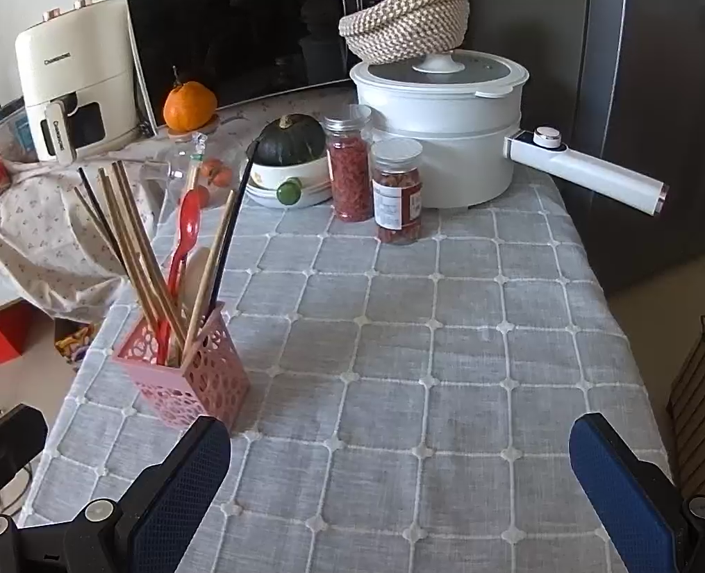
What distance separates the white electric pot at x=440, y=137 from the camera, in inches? The depth is 18.7 inches.
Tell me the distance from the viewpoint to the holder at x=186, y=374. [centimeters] 28.7 centimeters from the camera.
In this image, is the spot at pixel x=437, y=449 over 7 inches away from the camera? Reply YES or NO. YES.
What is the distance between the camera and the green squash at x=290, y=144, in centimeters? Its depth is about 57.0 centimeters.
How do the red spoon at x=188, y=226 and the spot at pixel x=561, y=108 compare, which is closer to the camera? The red spoon at x=188, y=226, I think.
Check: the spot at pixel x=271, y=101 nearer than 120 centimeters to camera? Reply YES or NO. YES.
